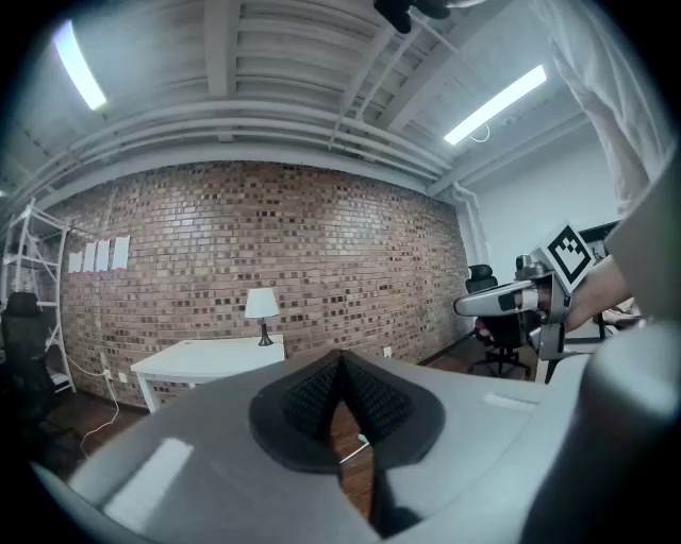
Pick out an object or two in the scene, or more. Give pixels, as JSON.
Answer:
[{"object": "broom", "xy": [354, 453]}]

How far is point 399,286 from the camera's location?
5.634ft

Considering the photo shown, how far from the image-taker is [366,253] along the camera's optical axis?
1612 mm

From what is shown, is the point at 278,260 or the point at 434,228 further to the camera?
the point at 434,228

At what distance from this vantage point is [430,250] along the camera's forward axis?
2028 mm

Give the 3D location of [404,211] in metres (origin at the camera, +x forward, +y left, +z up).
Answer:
(1.938, -0.854, 0.789)

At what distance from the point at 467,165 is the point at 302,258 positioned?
257.5 centimetres

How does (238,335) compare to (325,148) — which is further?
(325,148)

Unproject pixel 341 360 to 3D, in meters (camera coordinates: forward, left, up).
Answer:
(0.101, -0.001, -0.060)

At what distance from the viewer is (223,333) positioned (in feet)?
3.40

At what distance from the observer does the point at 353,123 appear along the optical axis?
3.886 feet

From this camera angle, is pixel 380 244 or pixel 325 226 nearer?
pixel 325 226

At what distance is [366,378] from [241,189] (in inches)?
65.86

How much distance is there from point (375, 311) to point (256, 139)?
7.479ft

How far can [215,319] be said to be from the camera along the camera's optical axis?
102.9cm

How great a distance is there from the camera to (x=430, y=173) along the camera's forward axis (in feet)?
6.57

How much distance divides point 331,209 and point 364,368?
1.60m

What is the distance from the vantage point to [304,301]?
1314 millimetres
